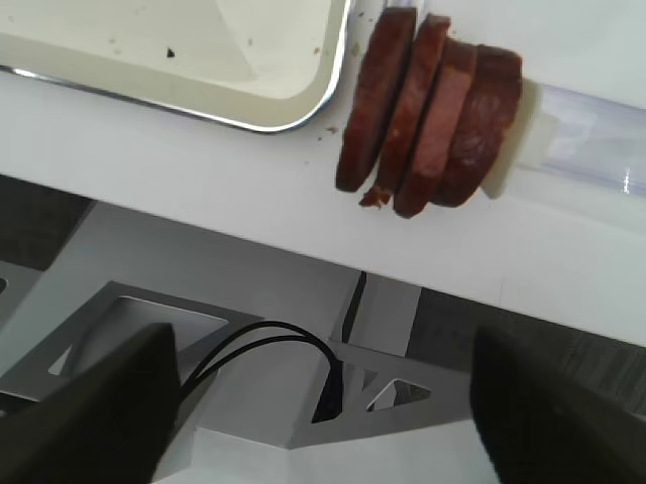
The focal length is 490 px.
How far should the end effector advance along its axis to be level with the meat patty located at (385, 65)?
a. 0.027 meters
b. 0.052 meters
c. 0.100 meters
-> b. 0.052 meters
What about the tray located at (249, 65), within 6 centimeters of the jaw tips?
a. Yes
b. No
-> b. No
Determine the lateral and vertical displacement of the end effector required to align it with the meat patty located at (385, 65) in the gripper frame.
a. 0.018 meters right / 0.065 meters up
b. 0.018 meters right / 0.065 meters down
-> a. 0.018 meters right / 0.065 meters up
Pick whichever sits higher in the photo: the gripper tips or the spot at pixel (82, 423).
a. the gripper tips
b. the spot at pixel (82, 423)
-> a. the gripper tips
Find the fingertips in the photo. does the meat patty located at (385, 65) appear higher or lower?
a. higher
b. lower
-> a. higher
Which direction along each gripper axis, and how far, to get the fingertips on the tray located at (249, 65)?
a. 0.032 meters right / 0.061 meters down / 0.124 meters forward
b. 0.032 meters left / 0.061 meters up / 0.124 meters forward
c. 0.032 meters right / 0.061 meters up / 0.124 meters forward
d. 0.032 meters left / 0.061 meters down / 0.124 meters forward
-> b. 0.032 meters left / 0.061 meters up / 0.124 meters forward
